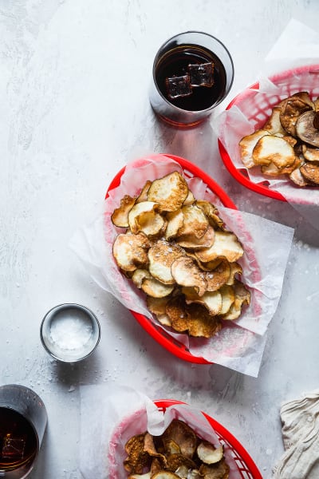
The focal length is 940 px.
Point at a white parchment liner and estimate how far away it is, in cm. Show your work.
Pixel: (253, 263)
Edge pixels: (104, 207), (272, 314)
Size in pixels = sqrt((272 - 104)^2 + (314 - 207)^2) = 199 px
Actual size ≈ 21.0 cm
Depth = focal length * actual size / size in pixels = 940 * 21.0 / 199 = 99.2 cm
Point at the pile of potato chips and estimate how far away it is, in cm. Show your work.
Pixel: (179, 257)
Edge pixels: (141, 190), (221, 327)
Size in pixels = sqrt((221 - 141)^2 + (327 - 190)^2) = 159 px
Actual size ≈ 16.5 cm
Depth = focal length * actual size / size in pixels = 940 * 16.5 / 159 = 97.5 cm
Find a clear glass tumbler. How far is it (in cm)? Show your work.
Pixel: (190, 78)
Edge pixels: (169, 123), (210, 35)
Size in pixels = sqrt((210 - 169)^2 + (123 - 35)^2) = 97 px
Actual size ≈ 10.1 cm
Depth = focal length * actual size / size in pixels = 940 * 10.1 / 97 = 97.9 cm
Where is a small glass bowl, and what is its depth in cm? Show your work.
Pixel: (70, 332)
Edge pixels: (40, 331), (100, 334)
Size in pixels = sqrt((100 - 40)^2 + (334 - 331)^2) = 60 px
Actual size ≈ 6.3 cm
Depth = focal length * actual size / size in pixels = 940 * 6.3 / 60 = 98.7 cm
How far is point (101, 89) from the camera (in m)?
1.014
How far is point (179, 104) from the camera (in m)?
0.971
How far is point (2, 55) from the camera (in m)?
1.005
